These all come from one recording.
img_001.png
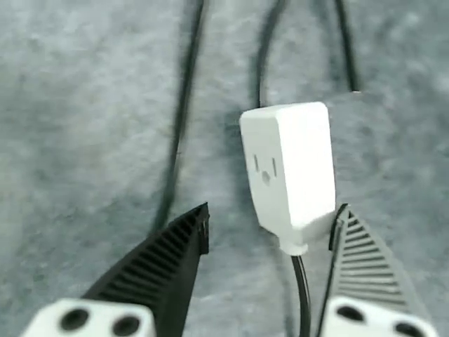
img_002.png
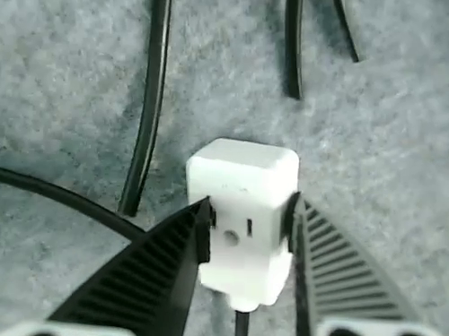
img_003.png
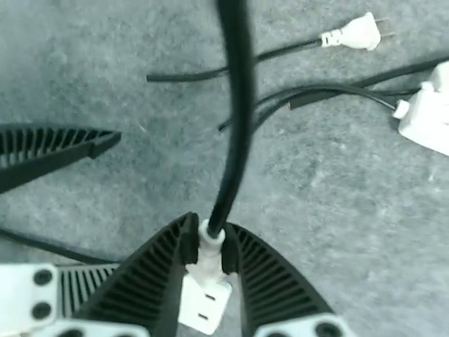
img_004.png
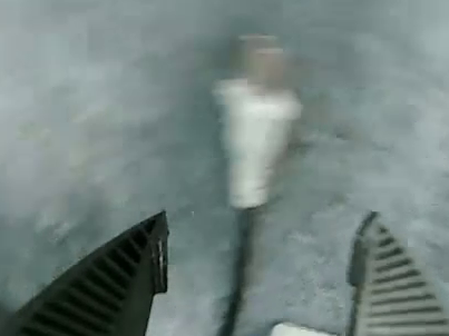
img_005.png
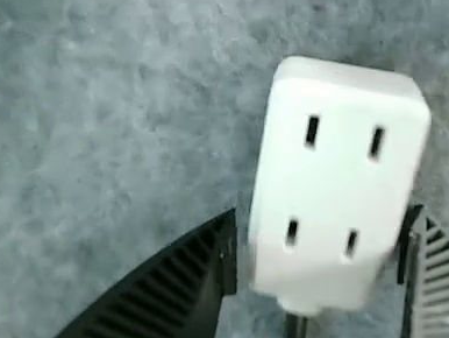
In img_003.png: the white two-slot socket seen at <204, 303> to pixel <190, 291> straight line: 11 millimetres
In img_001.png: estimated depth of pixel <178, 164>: 142 millimetres
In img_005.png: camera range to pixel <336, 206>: 108 millimetres
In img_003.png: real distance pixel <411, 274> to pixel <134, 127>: 210 millimetres
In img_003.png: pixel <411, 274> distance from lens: 195 millimetres
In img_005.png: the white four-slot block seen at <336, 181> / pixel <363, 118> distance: 14 millimetres
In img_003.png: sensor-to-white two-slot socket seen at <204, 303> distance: 191 millimetres
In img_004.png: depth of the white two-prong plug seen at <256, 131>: 162 millimetres
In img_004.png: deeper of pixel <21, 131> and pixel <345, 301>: pixel <345, 301>
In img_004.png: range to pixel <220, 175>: 168 millimetres
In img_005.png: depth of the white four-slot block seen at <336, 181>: 106 millimetres
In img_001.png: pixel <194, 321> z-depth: 151 millimetres
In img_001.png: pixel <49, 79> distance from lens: 148 millimetres
